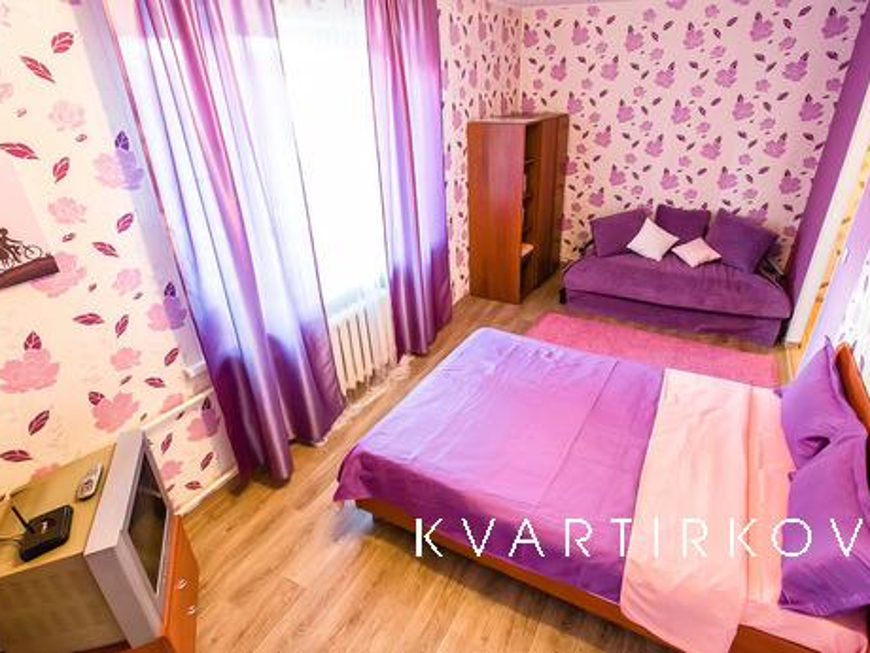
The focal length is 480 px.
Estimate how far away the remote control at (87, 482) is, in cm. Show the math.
Opposite edges: (102, 464), (78, 501)
True size parallel to the image plane ≈ 13.6 cm
Size in the image = √((102 − 78)² + (501 − 464)²) = 44 px
Depth = focal length × true size / size in the image = 480 × 13.6 / 44 = 148.4 cm
